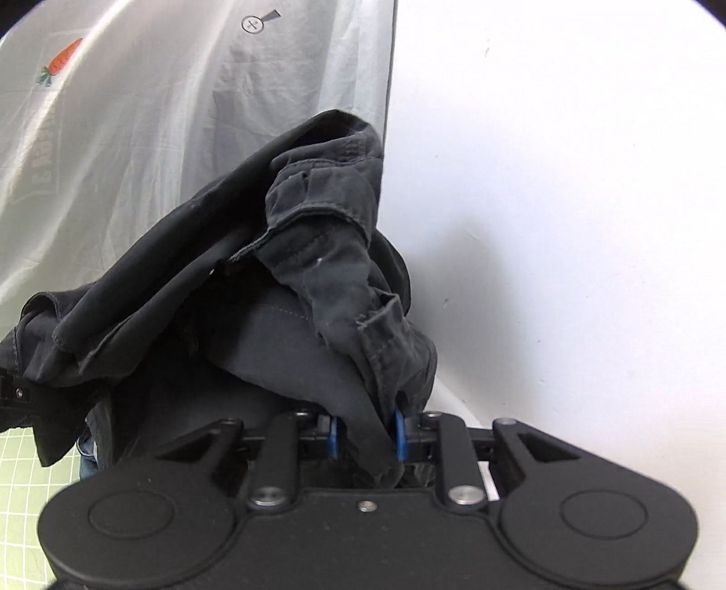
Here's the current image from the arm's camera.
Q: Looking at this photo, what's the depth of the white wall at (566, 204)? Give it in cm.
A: 17.8 cm.
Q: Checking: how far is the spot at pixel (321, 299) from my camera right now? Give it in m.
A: 0.103 m.
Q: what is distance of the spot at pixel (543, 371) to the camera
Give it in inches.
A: 8.3 in.
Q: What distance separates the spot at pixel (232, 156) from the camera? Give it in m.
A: 0.369 m.
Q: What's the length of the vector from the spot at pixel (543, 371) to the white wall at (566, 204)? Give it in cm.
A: 11.3 cm.
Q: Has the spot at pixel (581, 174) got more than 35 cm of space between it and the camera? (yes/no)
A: No.
